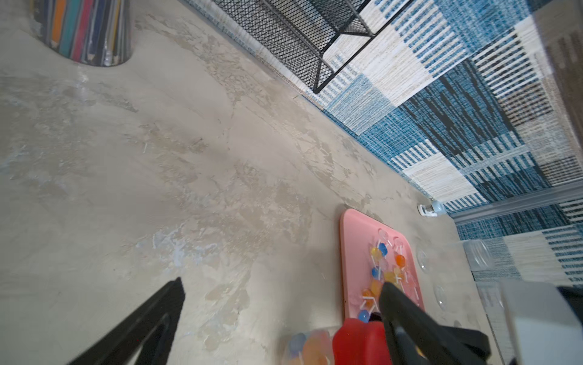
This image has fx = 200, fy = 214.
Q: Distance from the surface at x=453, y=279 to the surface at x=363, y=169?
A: Looks like 37.9 centimeters.
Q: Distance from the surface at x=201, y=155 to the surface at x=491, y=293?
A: Looks like 93.3 centimeters.
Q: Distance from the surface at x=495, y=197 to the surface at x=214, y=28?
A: Looks like 94.5 centimeters.
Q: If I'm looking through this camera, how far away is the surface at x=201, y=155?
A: The surface at x=201, y=155 sits about 26.0 centimeters away.
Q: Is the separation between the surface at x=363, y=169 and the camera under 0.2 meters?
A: No.
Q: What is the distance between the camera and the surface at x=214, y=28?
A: It's 37.8 centimeters away.
